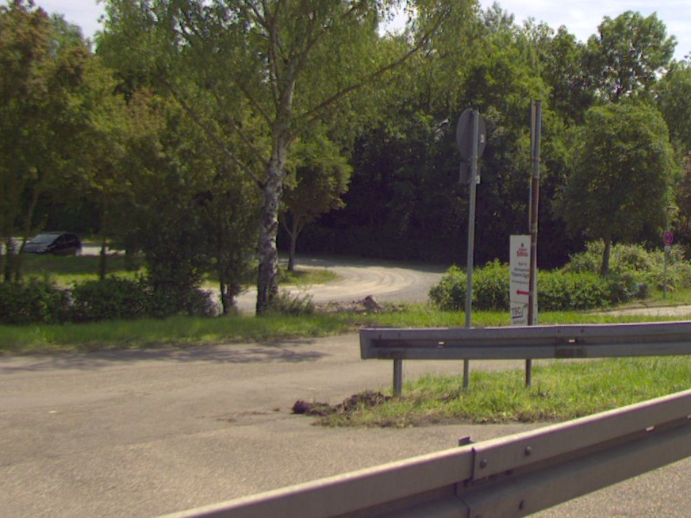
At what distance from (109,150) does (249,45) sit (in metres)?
9.64

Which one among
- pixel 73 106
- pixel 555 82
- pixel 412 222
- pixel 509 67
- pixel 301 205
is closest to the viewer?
pixel 73 106

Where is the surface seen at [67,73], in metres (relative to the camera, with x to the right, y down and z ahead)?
(-7.86, -5.12, 23.24)

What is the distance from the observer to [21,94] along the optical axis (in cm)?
2249

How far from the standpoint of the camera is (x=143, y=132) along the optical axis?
24.2 m

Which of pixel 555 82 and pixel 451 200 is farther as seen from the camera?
pixel 555 82

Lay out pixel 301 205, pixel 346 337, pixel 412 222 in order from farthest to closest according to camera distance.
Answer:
pixel 412 222 > pixel 301 205 > pixel 346 337

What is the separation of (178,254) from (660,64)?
45.7 m

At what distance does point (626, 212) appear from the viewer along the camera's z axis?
3407 centimetres

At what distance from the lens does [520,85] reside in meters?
49.1

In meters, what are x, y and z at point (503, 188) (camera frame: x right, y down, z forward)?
(10.15, -4.32, 49.36)

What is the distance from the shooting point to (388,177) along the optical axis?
53.6 m

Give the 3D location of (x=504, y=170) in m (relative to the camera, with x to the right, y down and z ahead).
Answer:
(9.88, -5.23, 47.81)

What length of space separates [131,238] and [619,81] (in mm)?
44194

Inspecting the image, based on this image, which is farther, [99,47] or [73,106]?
[73,106]

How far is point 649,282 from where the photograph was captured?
1472 inches

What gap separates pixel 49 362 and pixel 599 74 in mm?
58980

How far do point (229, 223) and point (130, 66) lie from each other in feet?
26.8

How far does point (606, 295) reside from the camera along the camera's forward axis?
32.1m

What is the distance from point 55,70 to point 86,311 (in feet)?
22.5

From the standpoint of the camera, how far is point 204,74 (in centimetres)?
1897

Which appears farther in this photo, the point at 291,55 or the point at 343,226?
the point at 343,226

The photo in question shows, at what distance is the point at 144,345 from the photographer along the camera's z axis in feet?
45.1
